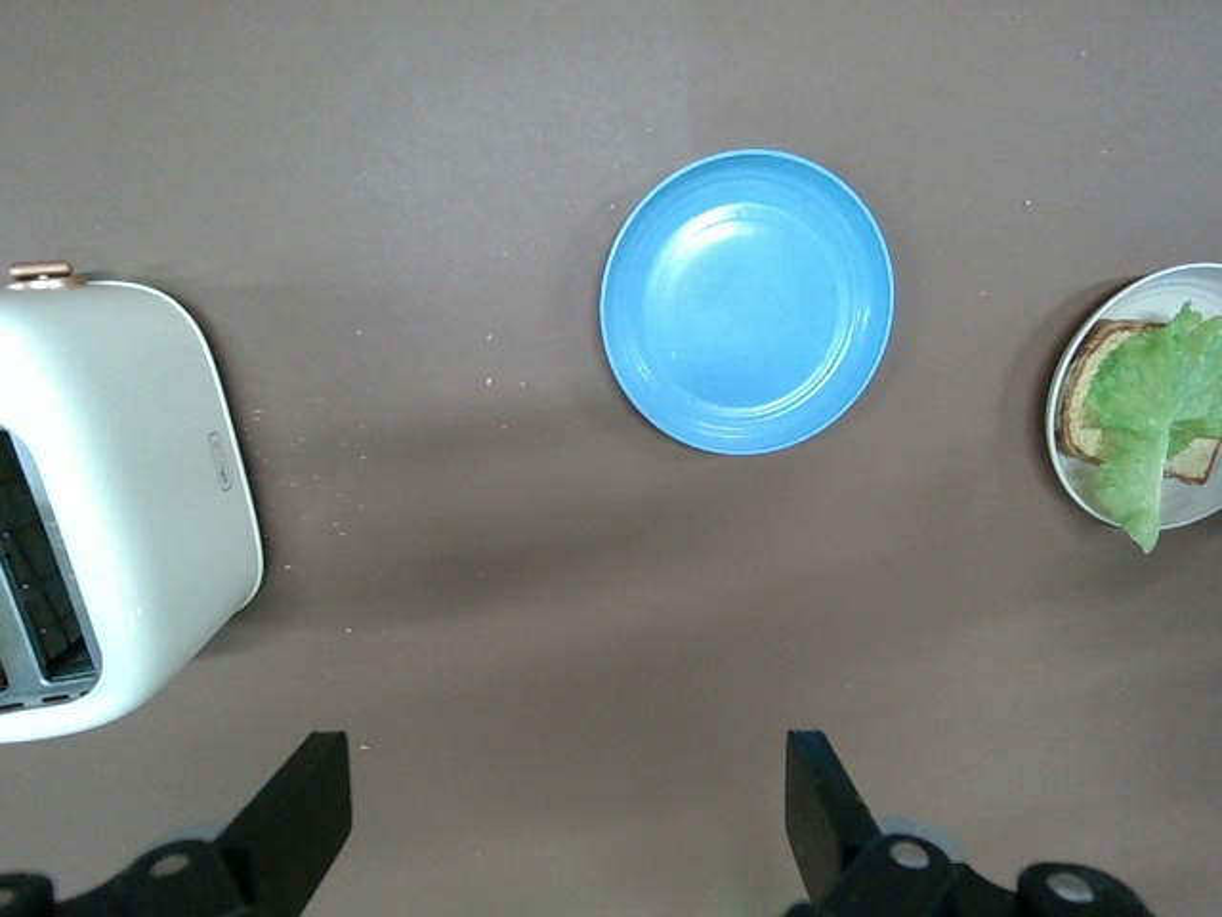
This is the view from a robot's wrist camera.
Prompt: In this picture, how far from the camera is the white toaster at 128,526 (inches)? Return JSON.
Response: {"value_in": 14.3}

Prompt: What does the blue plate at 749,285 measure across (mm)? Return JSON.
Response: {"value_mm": 196}

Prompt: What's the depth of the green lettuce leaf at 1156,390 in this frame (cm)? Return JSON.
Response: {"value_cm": 50.5}

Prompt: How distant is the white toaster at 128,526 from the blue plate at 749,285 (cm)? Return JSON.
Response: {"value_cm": 38.9}

